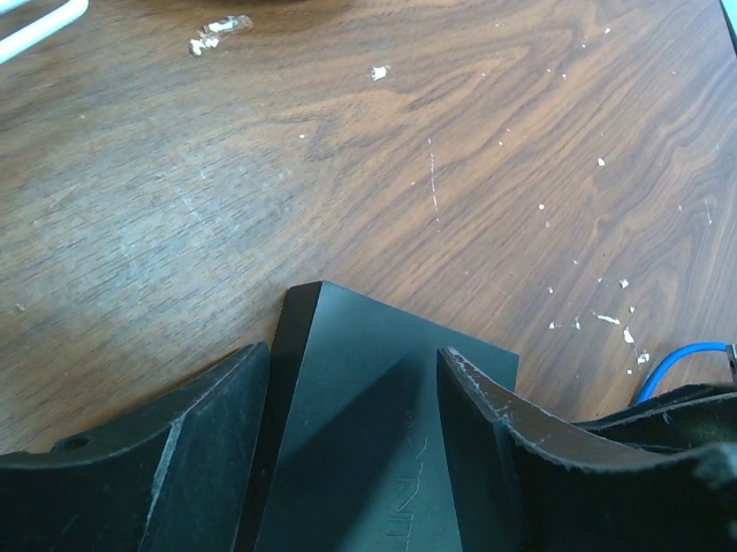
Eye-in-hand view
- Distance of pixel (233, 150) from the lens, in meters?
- The depth is 0.155 meters.
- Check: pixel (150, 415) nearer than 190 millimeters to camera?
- yes
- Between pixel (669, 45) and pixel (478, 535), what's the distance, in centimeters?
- approx 46.0 centimeters
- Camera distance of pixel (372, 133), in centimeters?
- Roughly 19.0 centimeters.
